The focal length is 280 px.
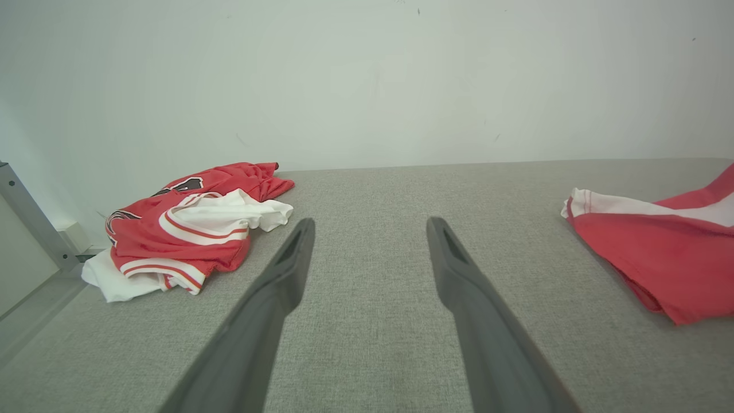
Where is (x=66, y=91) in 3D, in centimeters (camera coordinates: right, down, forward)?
(-68.1, -28.9, 58.2)

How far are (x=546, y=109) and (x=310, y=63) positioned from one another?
20.17 inches

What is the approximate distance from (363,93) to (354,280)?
46.1 centimetres

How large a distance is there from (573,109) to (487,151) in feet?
0.64

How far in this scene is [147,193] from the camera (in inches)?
27.63

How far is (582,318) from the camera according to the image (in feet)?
0.70

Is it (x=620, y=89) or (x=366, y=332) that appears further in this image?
(x=620, y=89)

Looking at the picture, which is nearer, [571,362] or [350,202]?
[571,362]

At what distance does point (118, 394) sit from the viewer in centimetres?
19.1

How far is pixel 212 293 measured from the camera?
0.26m

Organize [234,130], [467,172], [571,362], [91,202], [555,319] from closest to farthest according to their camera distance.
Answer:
[571,362] < [555,319] < [467,172] < [234,130] < [91,202]

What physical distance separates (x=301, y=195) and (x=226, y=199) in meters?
0.10

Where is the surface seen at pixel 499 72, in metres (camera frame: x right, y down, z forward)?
(0.268, -0.302, 0.561)

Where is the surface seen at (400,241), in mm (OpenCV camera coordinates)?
(34, 23, 294)

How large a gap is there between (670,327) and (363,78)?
22.84 inches

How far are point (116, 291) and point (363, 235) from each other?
0.25 meters

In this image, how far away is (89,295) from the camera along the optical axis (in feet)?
0.92

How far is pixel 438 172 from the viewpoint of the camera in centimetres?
44.3

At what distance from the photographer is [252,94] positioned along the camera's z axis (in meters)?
0.59

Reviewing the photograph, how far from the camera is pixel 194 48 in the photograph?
0.55m

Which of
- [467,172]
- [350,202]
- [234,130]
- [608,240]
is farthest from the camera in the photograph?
[234,130]

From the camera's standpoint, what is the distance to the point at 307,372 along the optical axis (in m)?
0.20
